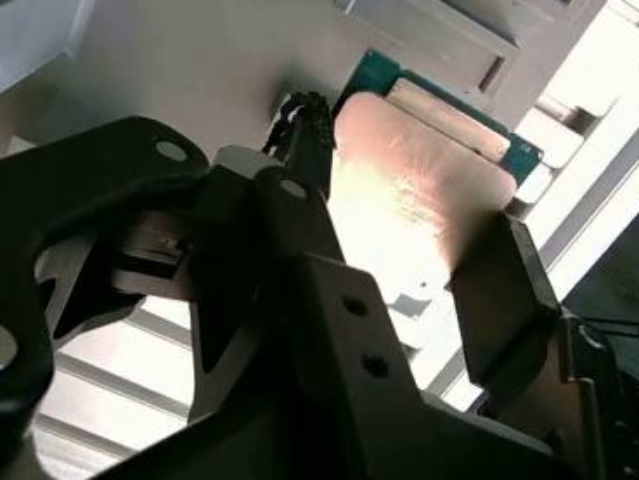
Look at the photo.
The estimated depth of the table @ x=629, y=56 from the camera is 0.224 m.
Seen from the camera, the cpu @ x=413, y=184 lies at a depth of 0.151 m.
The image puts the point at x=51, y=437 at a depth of 0.331 m.
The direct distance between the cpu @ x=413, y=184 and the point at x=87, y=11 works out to 0.132 m.
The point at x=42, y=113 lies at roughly 0.243 m from the camera.
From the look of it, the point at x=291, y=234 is 0.103 m from the camera.
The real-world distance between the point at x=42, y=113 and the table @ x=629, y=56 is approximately 0.202 m.
